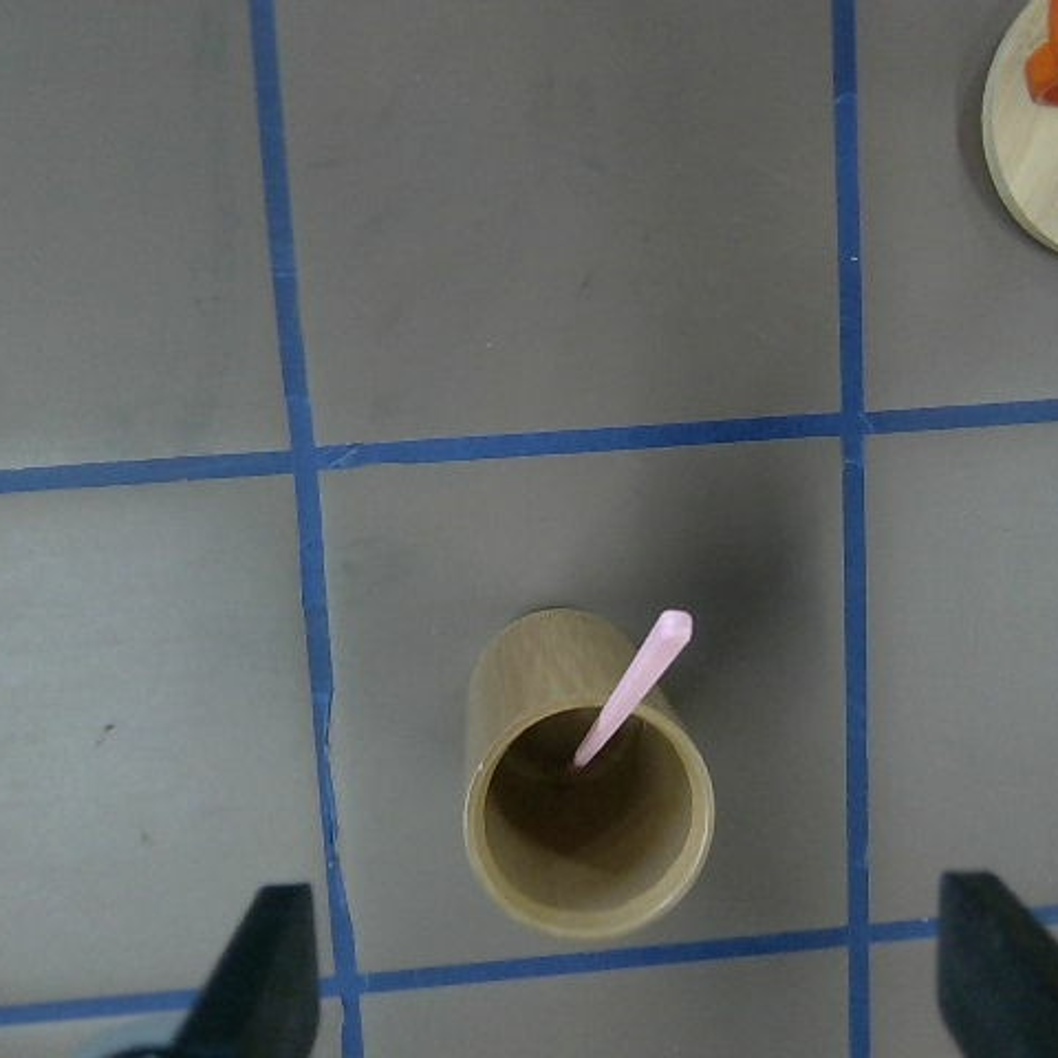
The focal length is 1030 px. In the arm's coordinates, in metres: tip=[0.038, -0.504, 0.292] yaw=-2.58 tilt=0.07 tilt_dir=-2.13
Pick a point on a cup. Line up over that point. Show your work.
Cup: at (587, 854)
Spot straight below the gripper: (533, 619)
Gap right in the image ≈ 0.015 m
Gap up in the image ≈ -0.081 m
Image right, in the arm's axes = (cos(yaw), sin(yaw)) = (cos(-2.58), sin(-2.58)) = (-0.846, -0.533)
Image up, in the arm's axes = (-sin(yaw), cos(yaw)) = (0.533, -0.846)
Move = gap right × image right + gap up × image up = 0.015 × (-0.846, -0.533) + (-0.081) × (0.533, -0.846) = (-0.056, 0.061) m
Target = tip + move = (0.038, -0.504) + (-0.056, 0.061) = (-0.018, -0.443) m
Length of the move = √((-0.056)² + 0.061²) = 0.083 m
Lined up to begin with (within 0.02 m)? 0.083 ≥ 0.02, so no
